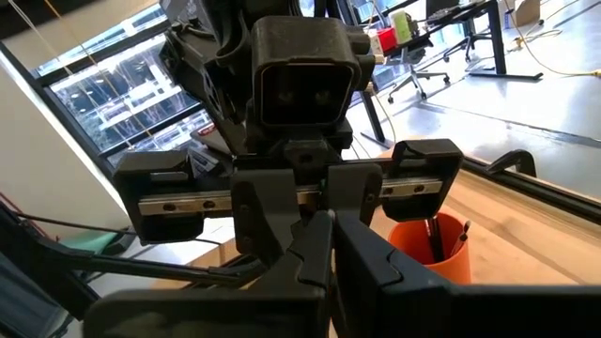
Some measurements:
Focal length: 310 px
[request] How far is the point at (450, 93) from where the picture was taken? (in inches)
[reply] I'd say 123.3 inches.
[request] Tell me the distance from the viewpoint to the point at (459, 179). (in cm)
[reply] Depth: 59.0 centimeters.
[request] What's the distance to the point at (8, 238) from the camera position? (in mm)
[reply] Looks like 433 millimeters.
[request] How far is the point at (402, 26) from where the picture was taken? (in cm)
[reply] Approximately 210.5 centimeters.
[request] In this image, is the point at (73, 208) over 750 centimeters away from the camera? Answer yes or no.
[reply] No.
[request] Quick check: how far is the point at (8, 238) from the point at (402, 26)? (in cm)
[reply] Around 227.3 centimeters, point to point.
